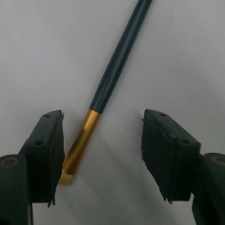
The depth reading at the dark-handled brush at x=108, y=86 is 0.107 m.
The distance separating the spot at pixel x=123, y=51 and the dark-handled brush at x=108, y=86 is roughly 0.020 m.
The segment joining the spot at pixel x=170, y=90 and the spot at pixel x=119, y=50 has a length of 0.034 m.
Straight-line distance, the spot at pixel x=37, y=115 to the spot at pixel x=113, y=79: 0.045 m.
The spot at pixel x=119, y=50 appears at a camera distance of 0.108 m.
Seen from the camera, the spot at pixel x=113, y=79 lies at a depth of 0.107 m.
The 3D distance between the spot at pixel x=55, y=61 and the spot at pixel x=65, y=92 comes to 0.018 m.
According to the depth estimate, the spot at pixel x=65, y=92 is 0.108 m from the camera.
